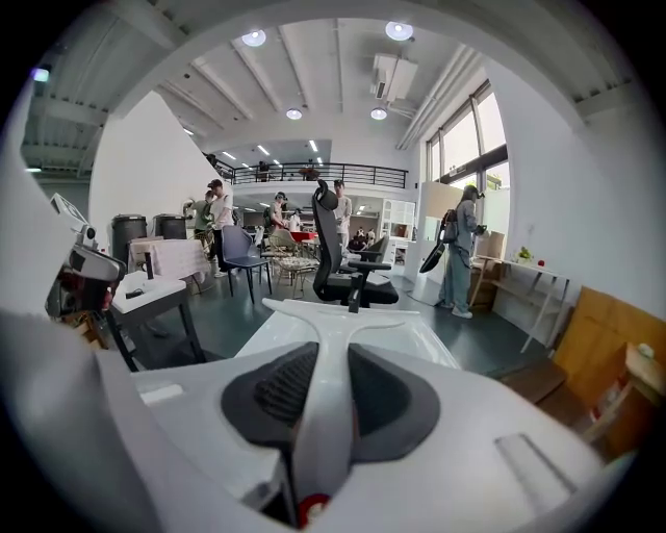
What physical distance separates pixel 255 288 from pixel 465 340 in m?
2.497

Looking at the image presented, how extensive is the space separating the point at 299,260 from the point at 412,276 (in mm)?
2437

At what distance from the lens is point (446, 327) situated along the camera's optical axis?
1420 millimetres

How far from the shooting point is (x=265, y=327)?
491mm

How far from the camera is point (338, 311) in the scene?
0.647 metres

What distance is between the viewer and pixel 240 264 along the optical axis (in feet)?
4.946

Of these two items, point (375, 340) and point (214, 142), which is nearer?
point (375, 340)

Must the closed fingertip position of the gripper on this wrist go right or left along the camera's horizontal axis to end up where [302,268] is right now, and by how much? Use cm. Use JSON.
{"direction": "left", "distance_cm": 27.9}

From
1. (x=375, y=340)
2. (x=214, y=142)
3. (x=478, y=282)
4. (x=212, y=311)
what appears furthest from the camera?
(x=214, y=142)

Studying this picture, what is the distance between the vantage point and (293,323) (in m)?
0.553

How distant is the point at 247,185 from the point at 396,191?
602.4cm

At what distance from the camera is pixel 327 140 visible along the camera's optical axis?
5.123m

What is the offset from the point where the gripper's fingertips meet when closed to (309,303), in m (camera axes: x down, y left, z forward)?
(0.115, 0.102, 0.565)

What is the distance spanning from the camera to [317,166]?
5.645m

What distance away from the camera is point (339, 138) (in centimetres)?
510.9

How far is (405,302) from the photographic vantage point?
205.5 centimetres

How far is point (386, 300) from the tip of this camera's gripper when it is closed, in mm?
908

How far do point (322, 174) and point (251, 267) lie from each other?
17.934 ft

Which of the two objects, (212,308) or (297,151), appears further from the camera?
(297,151)

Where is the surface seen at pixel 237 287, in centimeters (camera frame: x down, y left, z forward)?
(31.4, 133.1, 195.5)

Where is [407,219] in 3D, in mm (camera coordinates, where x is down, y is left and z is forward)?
(-1380, -2185, 4376)

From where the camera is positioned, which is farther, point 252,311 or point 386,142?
point 386,142

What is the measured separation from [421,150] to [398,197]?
1.941m

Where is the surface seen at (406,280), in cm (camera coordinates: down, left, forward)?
(31.5, -145.8, 302.3)

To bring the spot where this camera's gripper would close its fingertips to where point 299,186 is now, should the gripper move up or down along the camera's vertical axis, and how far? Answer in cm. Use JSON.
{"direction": "up", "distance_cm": 306.4}

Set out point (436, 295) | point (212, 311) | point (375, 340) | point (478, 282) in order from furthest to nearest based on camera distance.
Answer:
1. point (436, 295)
2. point (478, 282)
3. point (212, 311)
4. point (375, 340)

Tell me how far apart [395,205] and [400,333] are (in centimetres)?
453.0
